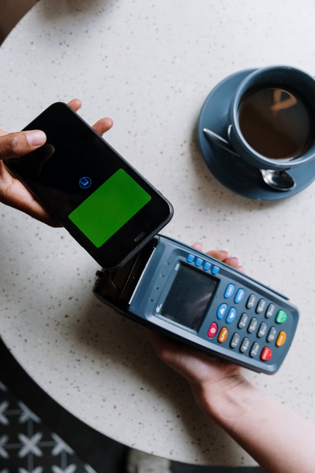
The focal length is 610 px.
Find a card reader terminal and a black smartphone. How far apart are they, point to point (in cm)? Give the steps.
Card reader terminal: pixel (202, 304), depth ≈ 58.0 cm
Black smartphone: pixel (91, 188), depth ≈ 55.4 cm
Difference in the image plane ≈ 14.8 cm
Depth difference = 58.0 − 55.4 = 2.6 cm
Total distance = √(difference in the image plane² + depth difference²) = √(14.8² + 2.6²) = 15.0 cm
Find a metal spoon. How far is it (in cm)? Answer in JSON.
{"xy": [266, 174], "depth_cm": 60.4}
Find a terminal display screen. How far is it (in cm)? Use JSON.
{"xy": [189, 297], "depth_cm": 57.6}
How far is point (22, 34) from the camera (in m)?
0.626
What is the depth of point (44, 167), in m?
0.563
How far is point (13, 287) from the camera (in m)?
0.626
